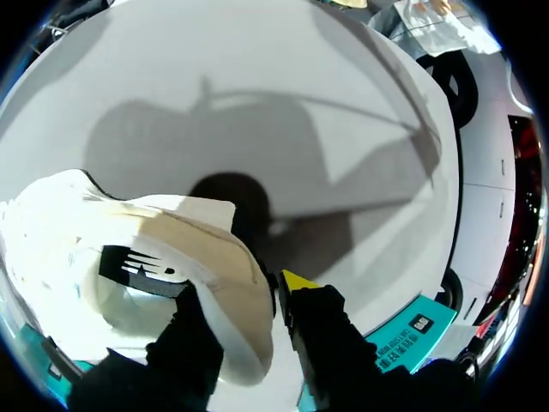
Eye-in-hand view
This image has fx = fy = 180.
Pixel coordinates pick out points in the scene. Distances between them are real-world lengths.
The distance from the point at (296,108) to the point at (202,69) is 99mm.
In camera coordinates, the point at (296,108) has a depth of 157mm.
Measured point to point, the point at (368,291) and the point at (268,165) are 234mm apart.
Out of the point at (284,332) and the point at (268,165), closest to the camera is the point at (268,165).
The point at (202,69) sits 126mm from the camera.
Between the point at (274,190) and the point at (368,291), the object deeper in the scene is the point at (368,291).
The depth of the point at (403,140) is 214mm.
